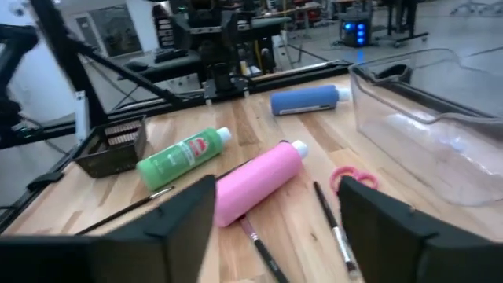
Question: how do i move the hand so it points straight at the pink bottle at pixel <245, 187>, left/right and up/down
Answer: 0.018 meters to the left, 0.100 meters down

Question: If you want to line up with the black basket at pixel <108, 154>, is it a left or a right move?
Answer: left

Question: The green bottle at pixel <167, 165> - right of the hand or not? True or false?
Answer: false

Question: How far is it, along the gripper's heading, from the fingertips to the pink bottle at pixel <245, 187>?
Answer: 0.167 meters

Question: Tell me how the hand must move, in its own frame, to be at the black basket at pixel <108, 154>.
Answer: 0.254 meters to the left, 0.115 meters down, 0.300 meters forward

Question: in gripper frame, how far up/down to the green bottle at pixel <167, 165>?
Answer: 0.112 meters down

